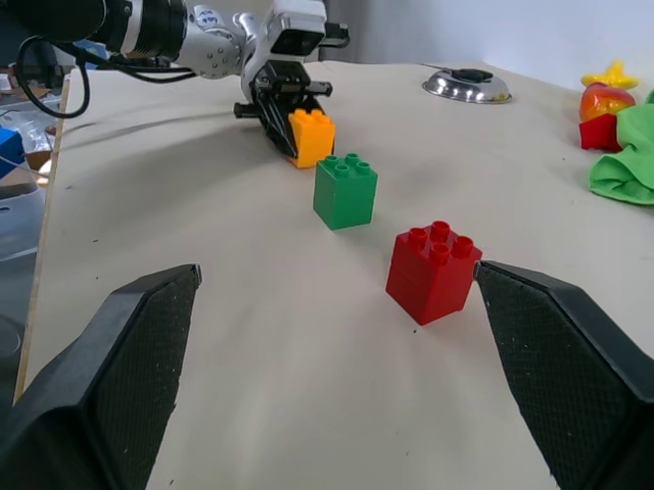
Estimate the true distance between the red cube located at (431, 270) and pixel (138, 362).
14.8 centimeters.
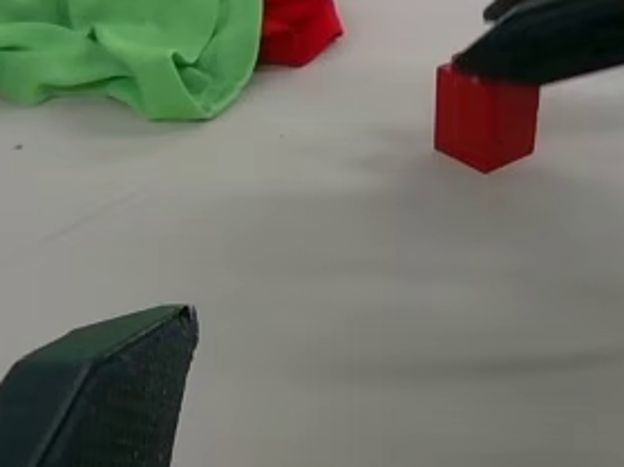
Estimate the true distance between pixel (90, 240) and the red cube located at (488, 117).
15.9 centimeters.
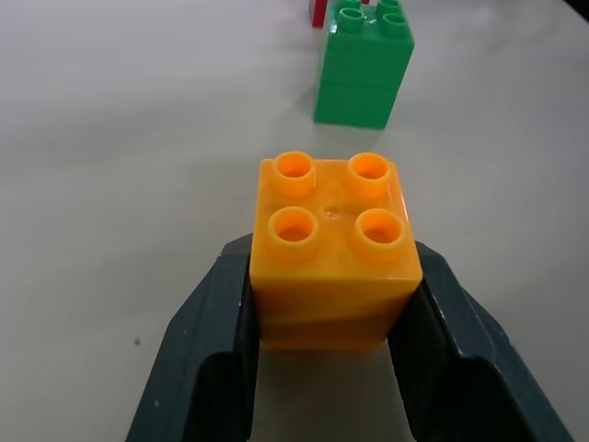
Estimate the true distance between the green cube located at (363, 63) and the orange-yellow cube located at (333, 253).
9.7 centimeters.
